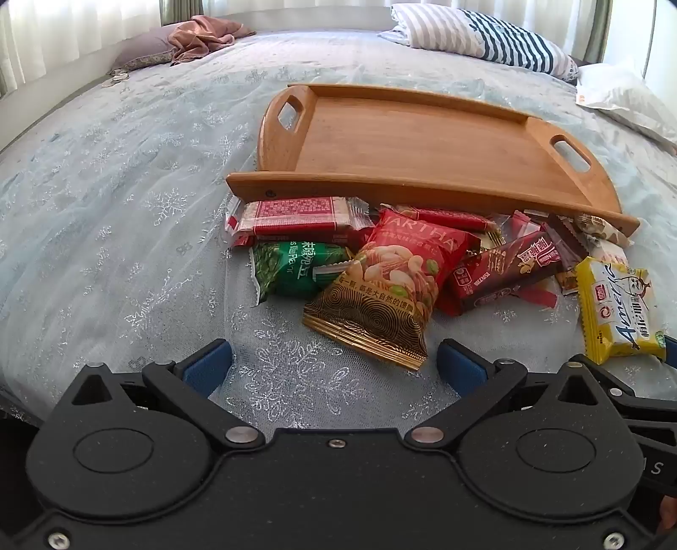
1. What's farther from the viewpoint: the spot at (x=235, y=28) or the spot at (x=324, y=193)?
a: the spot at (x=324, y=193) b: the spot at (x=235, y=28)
b: the spot at (x=235, y=28)
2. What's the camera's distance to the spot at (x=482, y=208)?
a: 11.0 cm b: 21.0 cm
b: 21.0 cm
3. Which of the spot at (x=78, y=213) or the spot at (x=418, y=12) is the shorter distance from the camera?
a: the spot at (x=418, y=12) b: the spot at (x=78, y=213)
b: the spot at (x=78, y=213)
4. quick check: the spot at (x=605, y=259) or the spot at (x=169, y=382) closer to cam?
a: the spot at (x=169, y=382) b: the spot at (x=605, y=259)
a: the spot at (x=169, y=382)
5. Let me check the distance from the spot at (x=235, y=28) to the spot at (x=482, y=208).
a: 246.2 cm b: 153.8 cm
b: 153.8 cm
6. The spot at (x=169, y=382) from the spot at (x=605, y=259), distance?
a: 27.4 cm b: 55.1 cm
a: 27.4 cm
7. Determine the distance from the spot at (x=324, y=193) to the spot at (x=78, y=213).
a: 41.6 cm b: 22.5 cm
b: 22.5 cm
